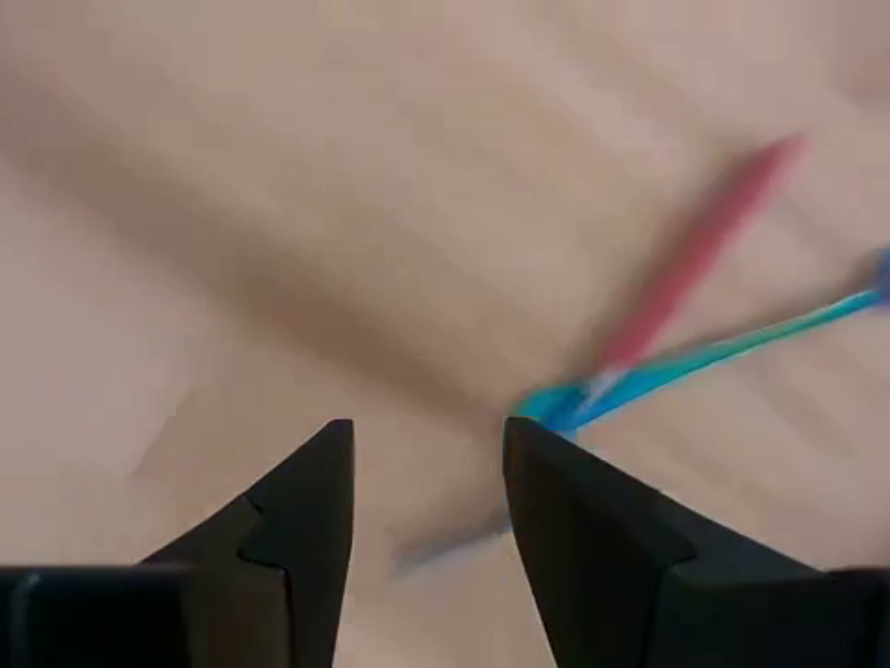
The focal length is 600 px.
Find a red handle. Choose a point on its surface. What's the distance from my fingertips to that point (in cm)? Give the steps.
Where the fingertips would meet: at (437, 440), depth ≈ 10.9 cm
Red handle: at (748, 195), depth ≈ 20.8 cm
Forward = object depth - fingertip depth = 20.8 - 10.9 = 9.9 cm
Right of the fingertips ≈ 11.8 cm
Down from the fingertips ≈ -6.8 cm
Straight-line distance = √(forward² + right² + down²) = √(9.9² + 11.8² + (-6.8)²) = 16.8 cm
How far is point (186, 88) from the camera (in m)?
0.194
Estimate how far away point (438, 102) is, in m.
0.200
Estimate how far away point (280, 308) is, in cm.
20.1
